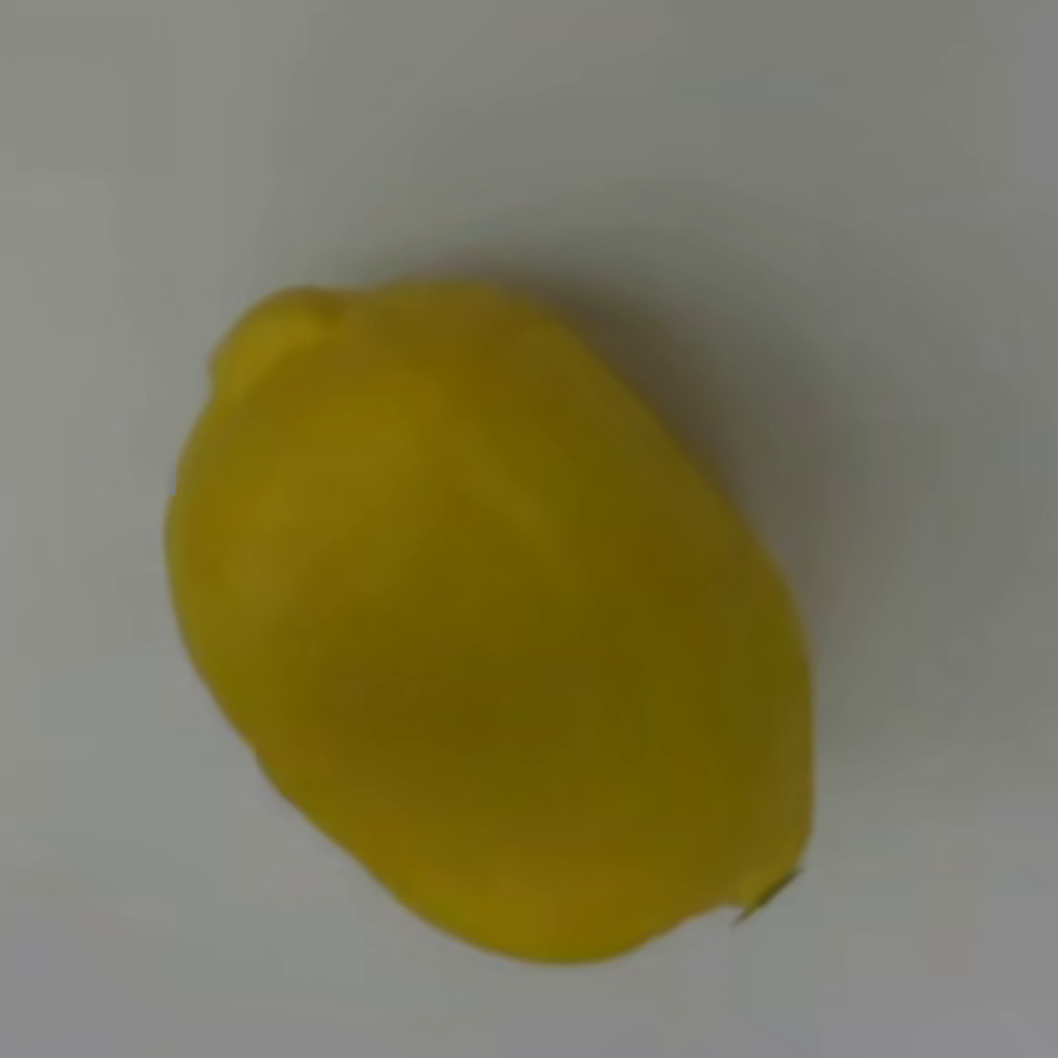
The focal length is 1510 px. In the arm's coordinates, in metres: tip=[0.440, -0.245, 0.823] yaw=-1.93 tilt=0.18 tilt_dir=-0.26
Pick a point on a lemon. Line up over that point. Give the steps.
Lemon: at (486, 619)
Going straight down, the gripper lands at: (544, 657)
Gap right in the picture ≈ -0.006 m
Gap up in the picture ≈ 0.004 m
Picture right, in the arm's axes = (cos(yaw), sin(yaw)) = (cos(-1.93), sin(-1.93)) = (-0.352, -0.936)
Picture up, in the arm's axes = (-sin(yaw), cos(yaw)) = (0.936, -0.352)
Move = gap right × picture right + gap up × picture up = -0.006 × (-0.352, -0.936) + 0.004 × (0.936, -0.352) = (0.006, 0.004) m
Target = tip + move = (0.440, -0.245) + (0.006, 0.004) = (0.446, -0.241) m
Distance to move = √(0.006² + 0.004²) = 0.007 m
Lined up to begin with (within 0.02 m)? 0.007 < 0.02, so yes
